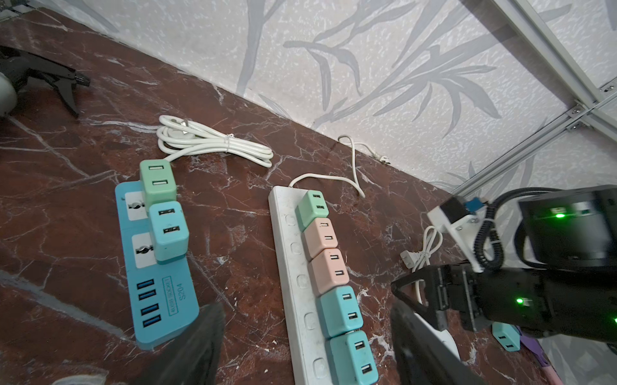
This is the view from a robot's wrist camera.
To reach the blue power strip, the hand has to go left.
Lining my fingers up with the teal adapter at 339,313 takes a sideways move of 36 mm to the right.
From the end effector fingertips to the plug at 168,222 it is 163 mm.
